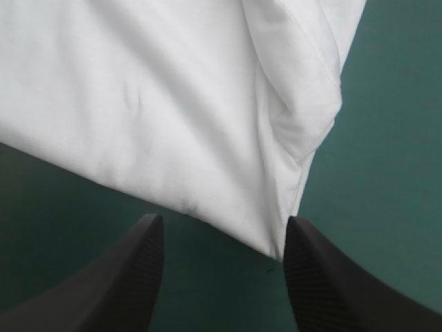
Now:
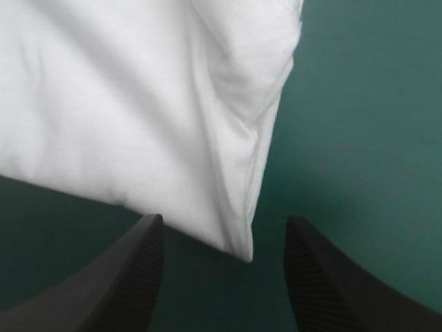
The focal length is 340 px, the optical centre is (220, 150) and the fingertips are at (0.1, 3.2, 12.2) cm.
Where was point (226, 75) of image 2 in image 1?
[286, 124]
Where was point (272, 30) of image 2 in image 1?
[324, 98]
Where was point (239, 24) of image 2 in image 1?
[302, 92]
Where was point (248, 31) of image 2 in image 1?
[307, 97]
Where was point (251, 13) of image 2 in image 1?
[311, 86]
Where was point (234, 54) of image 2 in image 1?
[296, 111]
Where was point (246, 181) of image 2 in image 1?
[291, 202]
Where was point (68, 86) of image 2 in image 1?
[158, 120]
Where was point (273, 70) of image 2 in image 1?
[321, 124]
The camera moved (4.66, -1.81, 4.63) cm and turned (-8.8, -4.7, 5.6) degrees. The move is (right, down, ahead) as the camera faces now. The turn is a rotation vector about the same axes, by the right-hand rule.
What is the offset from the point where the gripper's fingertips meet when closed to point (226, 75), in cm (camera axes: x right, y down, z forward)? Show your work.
Same point in image 1: (286, 124)
Lens distortion: small
Without the rotation = (286, 124) rotated by (8.8, 4.7, -5.6) degrees = (312, 61)
Disparity in x = 312 − 226 = 86 px
Pixels from centre = 312 − 220 = 92 px
Depth = (focal length × move right − pixels from centre × move ahead) / disparity = (340 × 4.66 − 92 × 4.63) / 86 = (1584.4 − 425.96) / 86 = 1158.44 / 86 = 13.5 cm
Right of the camera = (x − centre x) × depth / focal length = (226 − 220) × 13.5 / 340 = 0.2 cm
Down from the camera = (y − centre y) × depth / focal length = (75 − 150) × 13.5 / 340 = -3.0 cm
From the fingertips = (right, down, depth) − fingertips = (0.2, -3.0, 13.5) − (0.1, 3.2, 12.2) = (0.1, -6.2, 1.3) cm
If I closed now, would that point be between the fingertips? no
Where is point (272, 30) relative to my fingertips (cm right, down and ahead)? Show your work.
Same point in image 1: (324, 98)
Lens distortion: small
Without the rotation = (324, 98) rotated by (8.8, 4.7, -5.6) degrees = (351, 28)
Disparity in x = 351 − 272 = 79 px
Pixels from centre = 351 − 220 = 131 px
Depth = (focal length × move right − pixels from centre × move ahead) / disparity = (340 × 4.66 − 131 × 4.63) / 79 = (1584.4 − 606.53) / 79 = 977.87 / 79 = 12.4 cm
Right of the camera = (x − centre x) × depth / focal length = (272 − 220) × 12.4 / 340 = 1.9 cm
Down from the camera = (y − centre y) × depth / focal length = (30 − 150) × 12.4 / 340 = -4.4 cm
From the fingertips = (right, down, depth) − fingertips = (1.9, -4.4, 12.4) − (0.1, 3.2, 12.2) = (1.8, -7.6, 0.2) cm
If I closed now, would that point be between the fingertips? no
